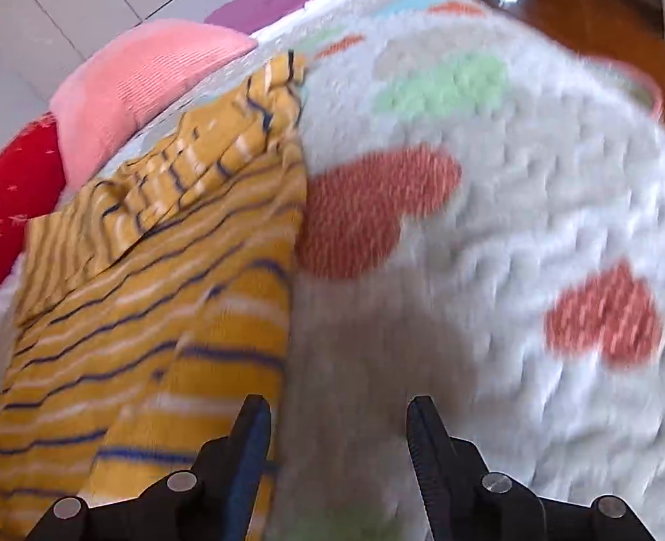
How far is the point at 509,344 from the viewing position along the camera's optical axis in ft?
0.42

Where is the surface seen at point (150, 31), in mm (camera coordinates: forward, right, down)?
(612, -348, -467)

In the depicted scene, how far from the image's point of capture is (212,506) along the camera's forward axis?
2.74 inches

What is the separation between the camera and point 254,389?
0.15 m

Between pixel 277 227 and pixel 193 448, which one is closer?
pixel 193 448

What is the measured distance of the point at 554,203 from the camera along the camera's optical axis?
15.4 cm

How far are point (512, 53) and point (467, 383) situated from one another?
0.24 meters

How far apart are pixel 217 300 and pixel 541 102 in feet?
0.68

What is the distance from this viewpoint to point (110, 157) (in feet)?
1.98

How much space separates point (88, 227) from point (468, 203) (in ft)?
1.07

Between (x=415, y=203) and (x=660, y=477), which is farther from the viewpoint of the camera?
(x=415, y=203)

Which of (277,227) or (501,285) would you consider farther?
(277,227)

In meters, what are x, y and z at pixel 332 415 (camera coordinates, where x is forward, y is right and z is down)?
(0.145, 0.000, 0.055)

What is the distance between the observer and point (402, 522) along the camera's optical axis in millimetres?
109

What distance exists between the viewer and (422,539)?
10.3cm

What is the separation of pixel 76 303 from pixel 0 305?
384 millimetres

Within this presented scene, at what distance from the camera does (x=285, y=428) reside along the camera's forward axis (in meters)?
0.15

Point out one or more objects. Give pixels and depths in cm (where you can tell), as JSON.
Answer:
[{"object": "heart-patterned quilt", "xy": [539, 255], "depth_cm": 14.3}, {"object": "wooden floor", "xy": [638, 47]}]
